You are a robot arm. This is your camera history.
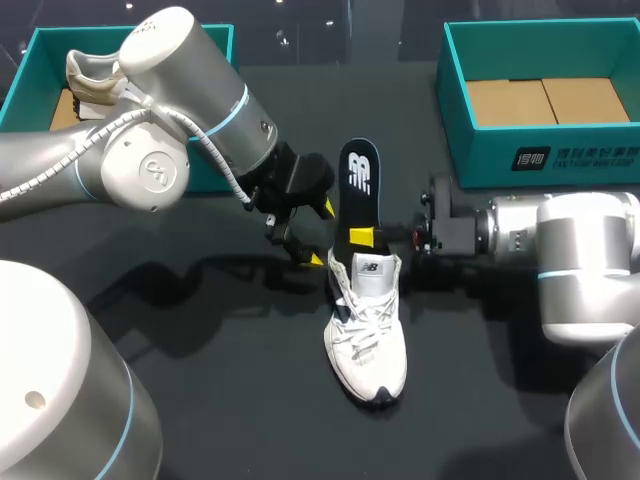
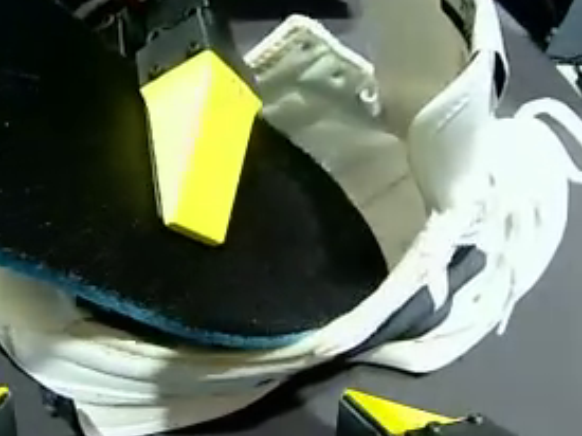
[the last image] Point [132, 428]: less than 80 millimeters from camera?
No.
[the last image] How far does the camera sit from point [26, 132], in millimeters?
65
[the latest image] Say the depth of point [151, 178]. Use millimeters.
89
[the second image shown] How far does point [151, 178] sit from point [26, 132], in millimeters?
30
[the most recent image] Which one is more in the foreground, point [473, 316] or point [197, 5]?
point [197, 5]
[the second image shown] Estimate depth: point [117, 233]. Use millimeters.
76
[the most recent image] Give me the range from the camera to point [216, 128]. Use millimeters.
95
